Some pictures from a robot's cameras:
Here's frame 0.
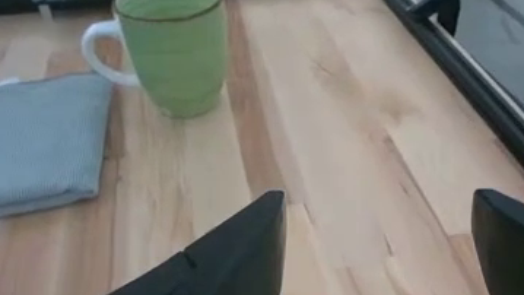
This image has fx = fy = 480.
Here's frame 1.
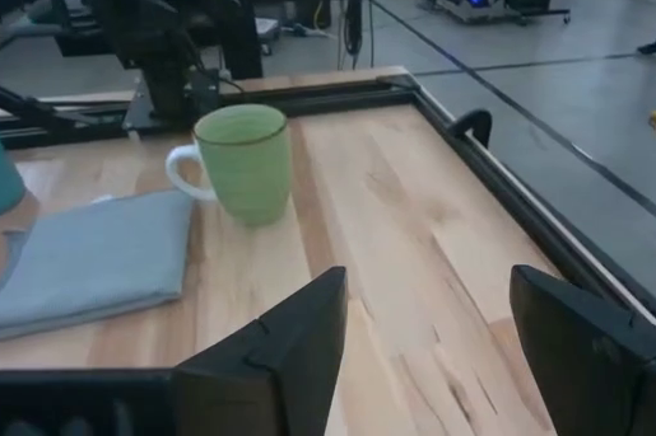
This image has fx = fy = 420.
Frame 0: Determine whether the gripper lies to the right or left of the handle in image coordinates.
right
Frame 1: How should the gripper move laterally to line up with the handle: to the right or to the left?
left
